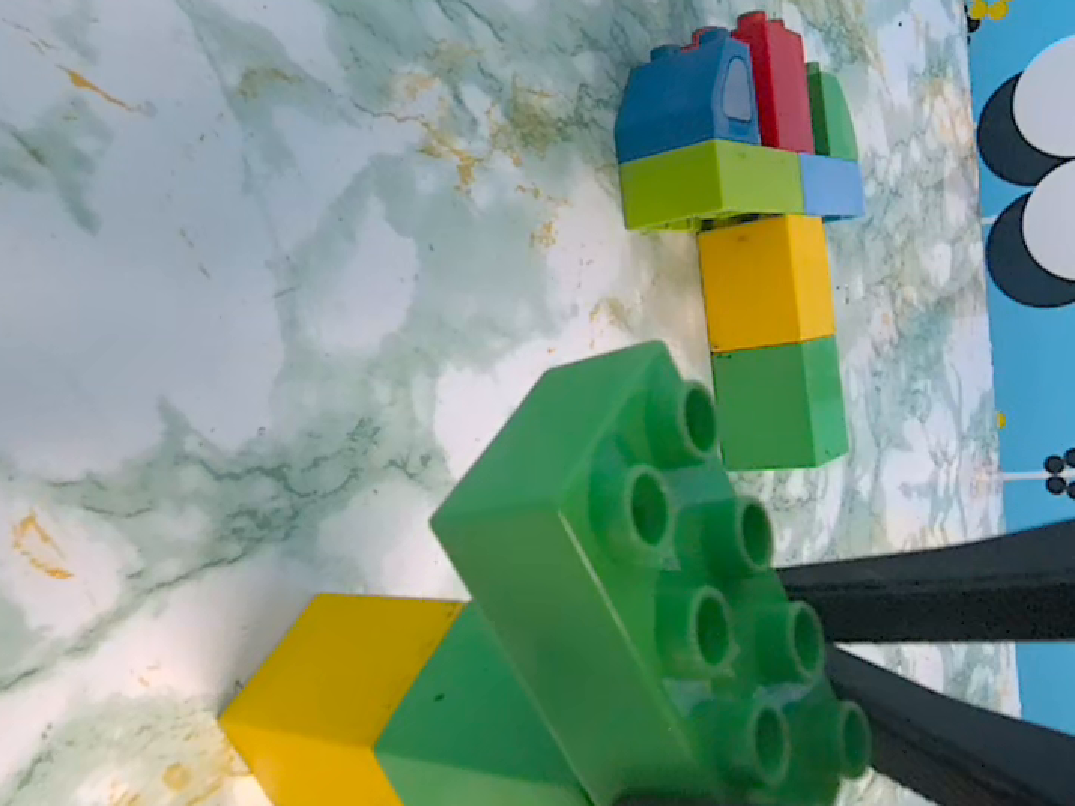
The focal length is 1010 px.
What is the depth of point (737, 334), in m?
0.335
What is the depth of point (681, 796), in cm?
11.6
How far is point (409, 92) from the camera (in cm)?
23.4
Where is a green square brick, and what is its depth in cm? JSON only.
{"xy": [784, 405], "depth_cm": 32.7}
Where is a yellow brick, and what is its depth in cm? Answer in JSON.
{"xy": [313, 712], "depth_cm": 16.9}
